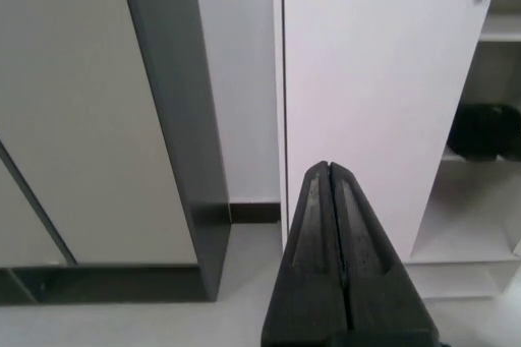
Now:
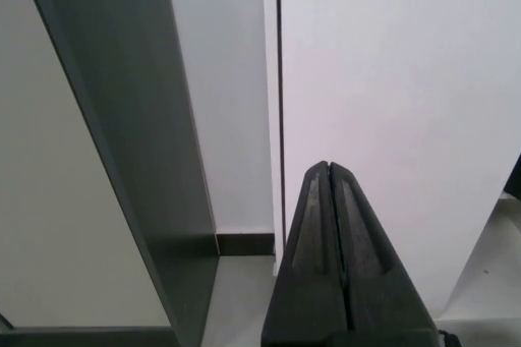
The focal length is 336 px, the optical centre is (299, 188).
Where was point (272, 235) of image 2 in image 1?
[276, 205]
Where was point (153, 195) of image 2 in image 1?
[188, 156]
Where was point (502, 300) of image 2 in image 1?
[462, 247]
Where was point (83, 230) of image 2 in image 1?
[140, 178]
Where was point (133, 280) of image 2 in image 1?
[173, 221]
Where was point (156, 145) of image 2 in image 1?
[190, 118]
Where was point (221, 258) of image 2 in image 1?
[233, 226]
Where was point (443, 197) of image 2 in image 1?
[402, 152]
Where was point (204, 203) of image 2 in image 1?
[220, 174]
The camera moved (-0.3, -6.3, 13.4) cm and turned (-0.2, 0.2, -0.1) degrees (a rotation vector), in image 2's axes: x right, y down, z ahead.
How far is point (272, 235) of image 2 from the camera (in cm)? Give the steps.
In image 1: (276, 205)
Lens distortion: small
Corrected for the turn = (276, 205) rotated by (0.2, -0.2, 0.1) degrees = (275, 204)
Disparity in y = 204 − 235 = -31 px
Pixels from centre = 204 − 188 = 16 px
Depth = (focal length × move down − pixels from centre × move ahead) / disparity = (336 × (-6.3) − 16 × 13.4) / (-31) = (-2116.8 − 214.4) / (-31) = -2331.2 / (-31) = 75.2 cm
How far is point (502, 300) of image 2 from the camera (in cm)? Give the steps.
In image 1: (462, 247)
Lens distortion: small
Corrected for the turn = (462, 247) rotated by (0.2, -0.2, 0.1) degrees = (460, 246)
Disparity in y = 246 − 300 = -54 px
Pixels from centre = 246 − 188 = 58 px
Depth = (focal length × move down − pixels from centre × move ahead) / disparity = (336 × (-6.3) − 58 × 13.4) / (-54) = (-2116.8 − 777.2) / (-54) = -2894 / (-54) = 53.6 cm
